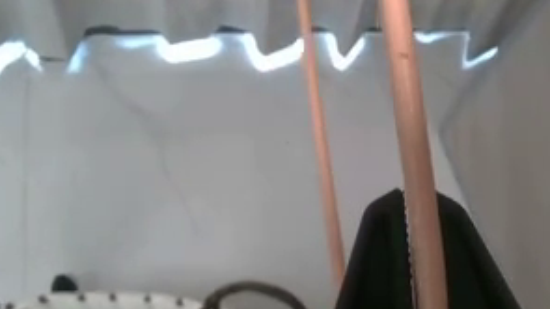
Please tell me whether point (316,268) or point (345,10) is farther from the camera.
point (345,10)
Please tell me whether point (118,47) or point (291,246) is farther from the camera.
point (118,47)
the depth at point (373,157) in m? Roughly is fine.
1.4
How much distance lies between point (316,268) and point (373,157), point to point in m? Roughly is fine.
0.3
Report the depth value at point (491,201). In m, please. Roughly is fine.
1.3
What is the distance between the camera and point (200,198) in m? Roughly is fine.
1.3
How far does point (345,10) sit from point (200,198) in m? Roughly is fine.
0.5
